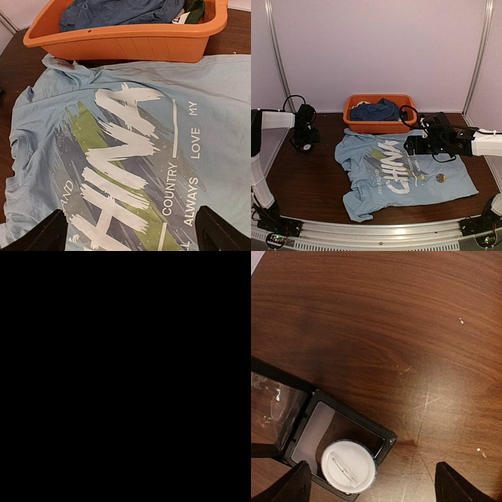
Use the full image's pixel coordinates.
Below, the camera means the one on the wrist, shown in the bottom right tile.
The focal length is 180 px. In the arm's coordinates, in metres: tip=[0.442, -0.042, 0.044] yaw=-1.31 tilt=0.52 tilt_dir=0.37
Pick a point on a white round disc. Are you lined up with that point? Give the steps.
White round disc: pixel (349, 466)
Where the gripper would land: (375, 460)
Gap right in the picture ≈ -0.018 m
Gap up in the picture ≈ -0.006 m
Picture right, in the arm's axes = (cos(yaw), sin(yaw)) = (cos(-1.31), sin(-1.31)) = (0.258, -0.966)
Picture up, in the arm's axes = (-sin(yaw), cos(yaw)) = (0.966, 0.258)
Move = gap right × picture right + gap up × picture up = -0.018 × (0.258, -0.966) + (-0.006) × (0.966, 0.258) = (-0.010, 0.016) m
Goal = tip + move = (0.442, -0.042) + (-0.010, 0.016) = (0.432, -0.026) m
Distance to move = √((-0.010)² + 0.016²) = 0.019 m
Lined up (within 0.02 m)? 0.019 < 0.02, so yes
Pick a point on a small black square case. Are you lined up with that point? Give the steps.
Small black square case: pixel (304, 431)
Where the gripper would land: (375, 460)
Gap right in the picture ≈ -0.054 m
Gap up in the picture ≈ 0.018 m
Picture right, in the arm's axes = (cos(yaw), sin(yaw)) = (cos(-1.31), sin(-1.31)) = (0.258, -0.966)
Picture up, in the arm's axes = (-sin(yaw), cos(yaw)) = (0.966, 0.258)
Move = gap right × picture right + gap up × picture up = -0.054 × (0.258, -0.966) + 0.018 × (0.966, 0.258) = (0.003, 0.057) m
Goal = tip + move = (0.442, -0.042) + (0.003, 0.057) = (0.445, 0.015) m
Distance to move = √(0.003² + 0.057²) = 0.057 m
Lined up (within 0.02 m)? 0.057 ≥ 0.02, so no
